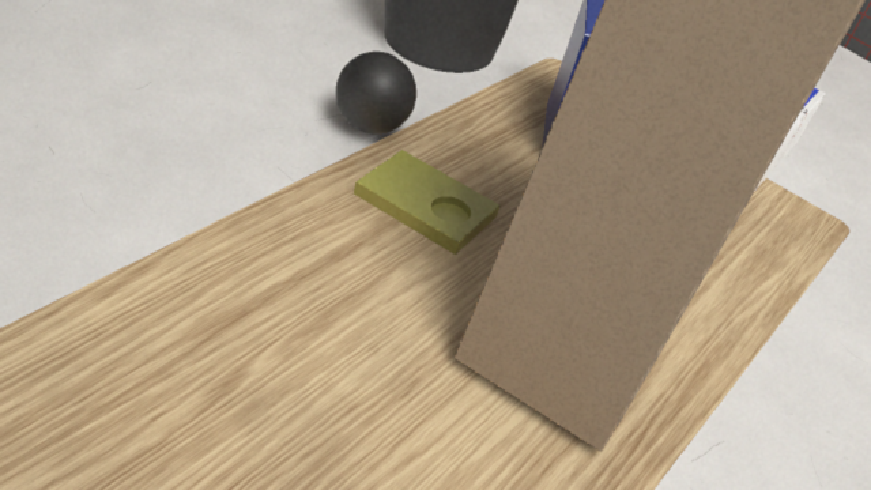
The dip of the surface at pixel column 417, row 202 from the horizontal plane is 0°.
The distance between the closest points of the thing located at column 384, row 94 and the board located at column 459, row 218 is 13 millimetres.
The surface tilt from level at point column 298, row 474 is 0°.
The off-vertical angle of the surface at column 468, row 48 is 8°.
